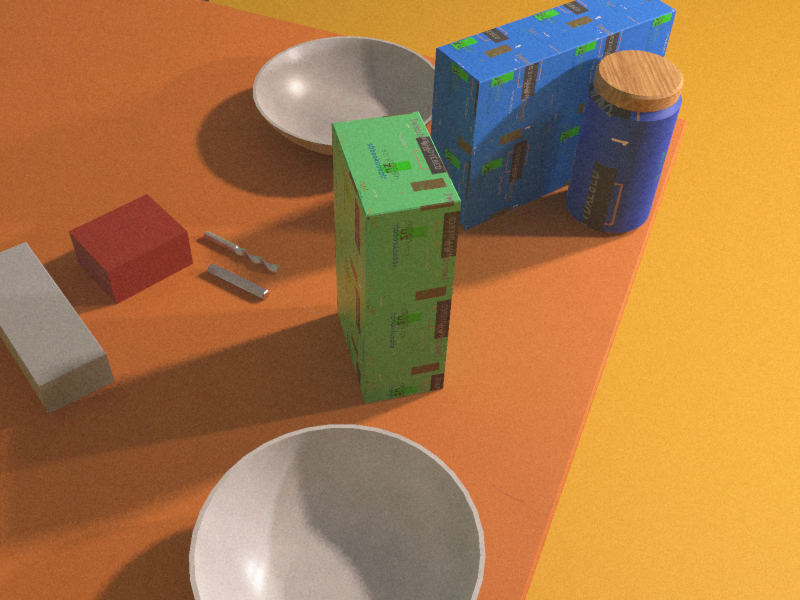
the bowl @ (x=341, y=86) distance from viewpoint (millimeters):
952
the block @ (x=47, y=333) vs the spot at pixel (x=568, y=217) closest:
block @ (x=47, y=333)
camera-nearest of the spot at pixel (x=428, y=48) and the spot at pixel (x=456, y=182):
spot at pixel (x=456, y=182)
